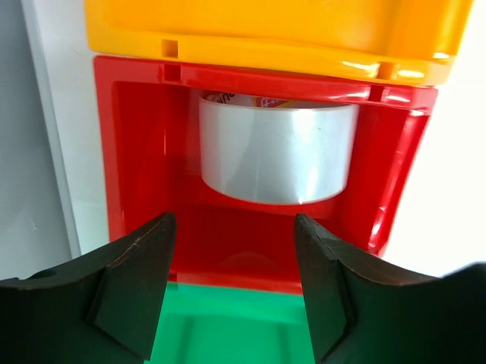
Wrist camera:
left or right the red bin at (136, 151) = left
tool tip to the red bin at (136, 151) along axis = 0.033 m
